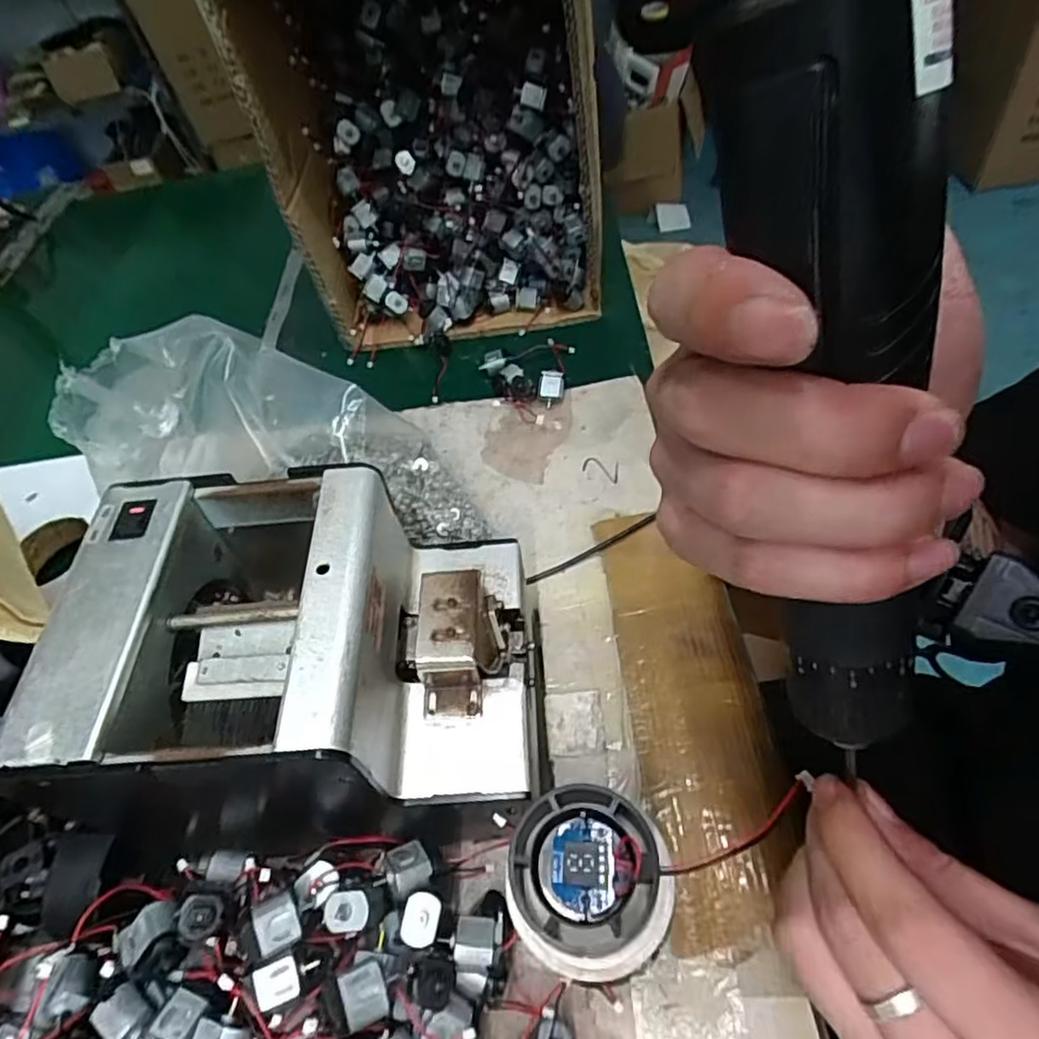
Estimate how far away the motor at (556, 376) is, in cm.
50.2
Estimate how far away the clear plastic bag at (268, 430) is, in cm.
34.7
